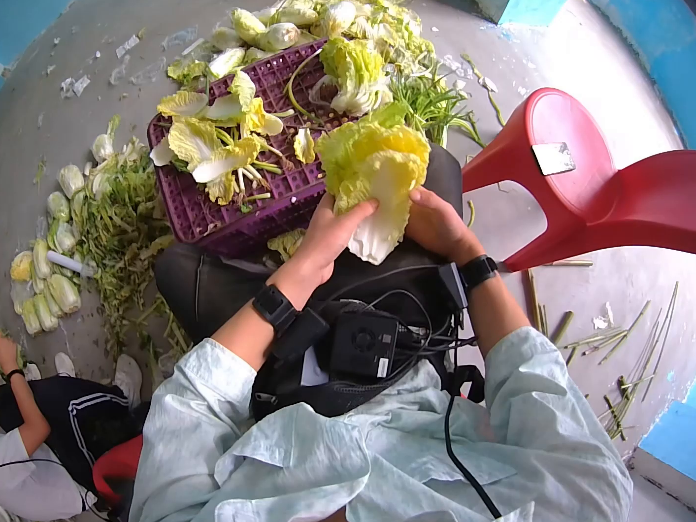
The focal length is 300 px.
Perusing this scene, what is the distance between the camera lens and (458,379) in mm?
425

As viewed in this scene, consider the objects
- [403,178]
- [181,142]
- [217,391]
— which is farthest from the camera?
[181,142]

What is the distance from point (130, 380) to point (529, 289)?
5.108 ft

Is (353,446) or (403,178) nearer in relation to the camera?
(353,446)

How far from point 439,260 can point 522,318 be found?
15.5 cm

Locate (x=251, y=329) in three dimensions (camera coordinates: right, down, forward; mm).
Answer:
(-114, 81, 341)

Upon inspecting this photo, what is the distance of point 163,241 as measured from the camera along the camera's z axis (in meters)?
0.936

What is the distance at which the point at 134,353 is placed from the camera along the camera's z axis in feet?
3.136

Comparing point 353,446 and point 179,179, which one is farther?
point 179,179

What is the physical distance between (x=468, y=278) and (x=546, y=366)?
17.1 cm

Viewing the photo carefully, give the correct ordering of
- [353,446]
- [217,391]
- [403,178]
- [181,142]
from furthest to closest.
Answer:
[181,142], [403,178], [217,391], [353,446]

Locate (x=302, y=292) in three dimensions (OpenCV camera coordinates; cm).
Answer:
(-5.7, 4.0, 37.6)

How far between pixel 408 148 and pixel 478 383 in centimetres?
37.6

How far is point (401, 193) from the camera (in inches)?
15.73

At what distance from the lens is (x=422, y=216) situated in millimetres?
448

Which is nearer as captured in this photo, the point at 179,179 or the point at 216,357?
the point at 216,357

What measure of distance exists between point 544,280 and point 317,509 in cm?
112.7

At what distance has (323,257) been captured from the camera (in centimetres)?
38.3

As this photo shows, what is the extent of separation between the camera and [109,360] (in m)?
0.948

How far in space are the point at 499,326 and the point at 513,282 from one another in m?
0.747

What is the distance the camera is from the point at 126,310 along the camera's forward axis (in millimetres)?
974

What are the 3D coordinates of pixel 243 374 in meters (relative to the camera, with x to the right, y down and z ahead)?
(-0.123, 0.136, 0.328)

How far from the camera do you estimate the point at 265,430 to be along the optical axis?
25.6 cm
